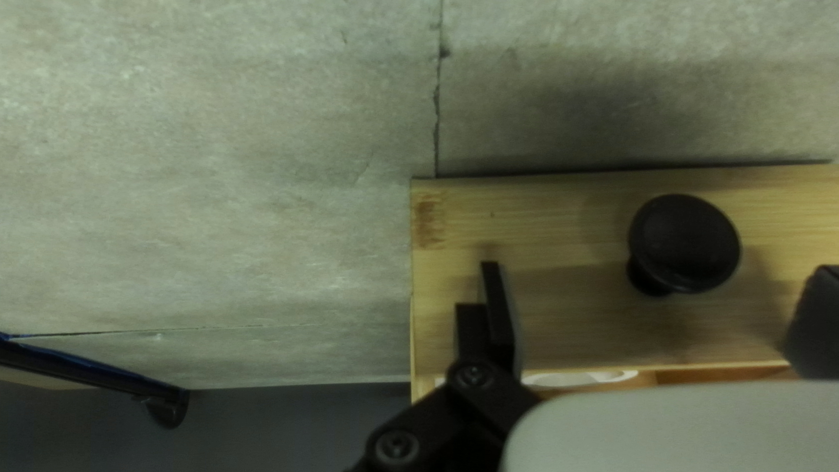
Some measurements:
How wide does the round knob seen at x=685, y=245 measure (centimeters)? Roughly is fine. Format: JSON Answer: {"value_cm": 3}
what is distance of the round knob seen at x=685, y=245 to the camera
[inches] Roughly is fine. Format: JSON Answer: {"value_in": 6}
